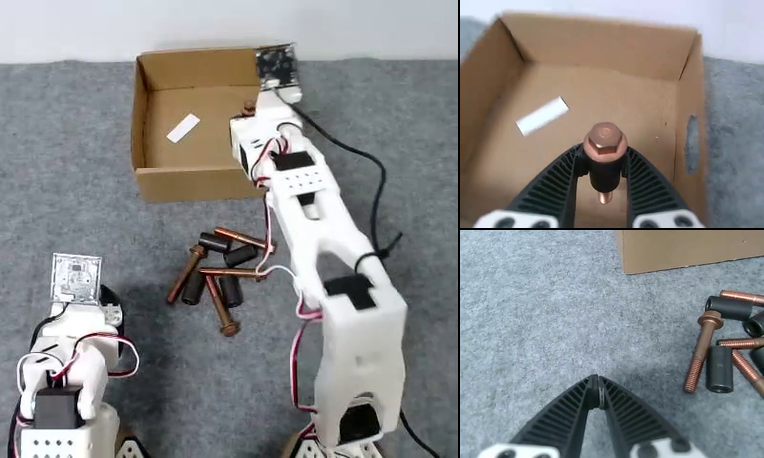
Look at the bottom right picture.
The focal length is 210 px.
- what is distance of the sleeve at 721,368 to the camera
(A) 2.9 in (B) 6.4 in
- (B) 6.4 in
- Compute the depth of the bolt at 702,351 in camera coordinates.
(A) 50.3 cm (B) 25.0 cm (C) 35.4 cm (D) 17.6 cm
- (D) 17.6 cm
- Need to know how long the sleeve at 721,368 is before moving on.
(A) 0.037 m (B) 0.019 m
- (A) 0.037 m
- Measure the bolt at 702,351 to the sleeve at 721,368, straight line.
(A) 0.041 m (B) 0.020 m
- (B) 0.020 m
